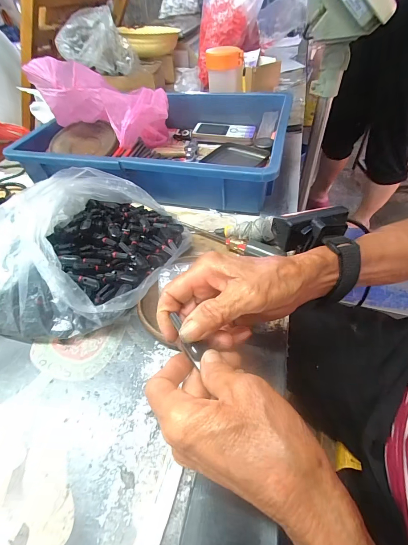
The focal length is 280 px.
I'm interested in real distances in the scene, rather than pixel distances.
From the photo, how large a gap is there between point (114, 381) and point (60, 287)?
10.3 cm

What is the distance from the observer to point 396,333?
34.4 cm

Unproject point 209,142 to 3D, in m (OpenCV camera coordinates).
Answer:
(0.010, -0.256, 0.555)

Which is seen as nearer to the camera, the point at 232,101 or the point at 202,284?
the point at 202,284

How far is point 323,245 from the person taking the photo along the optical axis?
251 millimetres

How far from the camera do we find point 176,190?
0.419 m

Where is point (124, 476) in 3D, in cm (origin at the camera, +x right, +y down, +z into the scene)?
(-6.0, 15.6, 21.8)

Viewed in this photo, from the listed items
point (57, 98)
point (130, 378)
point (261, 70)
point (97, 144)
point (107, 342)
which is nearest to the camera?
point (130, 378)

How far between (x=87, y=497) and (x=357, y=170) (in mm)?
1816

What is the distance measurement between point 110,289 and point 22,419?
139mm

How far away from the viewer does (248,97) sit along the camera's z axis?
52.7 cm

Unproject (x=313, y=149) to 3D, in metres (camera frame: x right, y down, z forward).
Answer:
(0.304, -0.340, 0.778)

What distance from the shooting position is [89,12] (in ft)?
2.232

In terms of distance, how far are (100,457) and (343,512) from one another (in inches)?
7.22

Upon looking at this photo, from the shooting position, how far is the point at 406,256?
0.264 meters

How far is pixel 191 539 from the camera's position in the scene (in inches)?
7.27

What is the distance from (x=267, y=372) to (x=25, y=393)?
0.225 m

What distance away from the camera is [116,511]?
0.671ft

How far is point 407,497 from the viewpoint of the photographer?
0.794 feet

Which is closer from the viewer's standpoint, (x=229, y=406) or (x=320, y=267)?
(x=229, y=406)

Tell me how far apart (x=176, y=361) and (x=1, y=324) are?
21.5 cm

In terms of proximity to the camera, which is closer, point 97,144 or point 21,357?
point 21,357

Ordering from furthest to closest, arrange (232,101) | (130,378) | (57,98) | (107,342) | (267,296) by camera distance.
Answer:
(232,101) > (57,98) > (107,342) > (130,378) > (267,296)
